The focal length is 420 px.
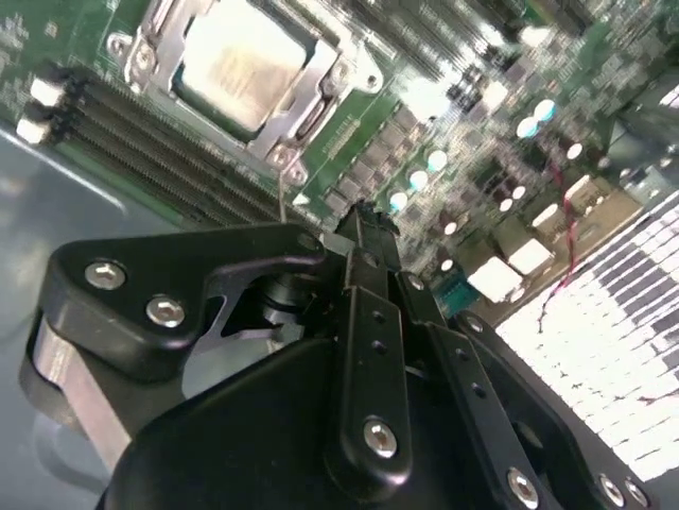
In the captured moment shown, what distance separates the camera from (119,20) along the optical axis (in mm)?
173

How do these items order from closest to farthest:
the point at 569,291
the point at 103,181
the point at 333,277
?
the point at 333,277 → the point at 103,181 → the point at 569,291

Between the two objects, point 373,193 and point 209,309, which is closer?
point 209,309

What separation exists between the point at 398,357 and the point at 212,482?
4.1 cm

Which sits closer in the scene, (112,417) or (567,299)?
(112,417)

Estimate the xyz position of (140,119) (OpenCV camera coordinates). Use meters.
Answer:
(-0.090, -0.061, 0.192)

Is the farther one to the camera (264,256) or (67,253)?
(264,256)

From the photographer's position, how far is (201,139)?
198 millimetres

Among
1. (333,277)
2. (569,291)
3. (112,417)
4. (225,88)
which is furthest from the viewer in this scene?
(569,291)

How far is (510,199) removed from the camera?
0.200 meters

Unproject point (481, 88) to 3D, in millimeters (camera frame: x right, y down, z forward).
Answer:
(58, -66, 169)

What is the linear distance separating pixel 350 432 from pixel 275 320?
51 mm

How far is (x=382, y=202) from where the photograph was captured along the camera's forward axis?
213mm

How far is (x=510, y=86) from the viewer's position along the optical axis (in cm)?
16.8

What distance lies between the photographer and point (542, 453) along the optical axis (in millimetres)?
89

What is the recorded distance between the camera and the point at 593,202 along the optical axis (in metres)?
0.193

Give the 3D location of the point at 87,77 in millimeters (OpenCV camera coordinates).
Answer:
(-108, -76, 179)

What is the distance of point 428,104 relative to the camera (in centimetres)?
18.7

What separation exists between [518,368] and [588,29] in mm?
138

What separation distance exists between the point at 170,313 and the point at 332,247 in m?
0.061

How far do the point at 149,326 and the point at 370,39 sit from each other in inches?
6.03

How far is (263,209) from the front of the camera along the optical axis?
0.216 metres
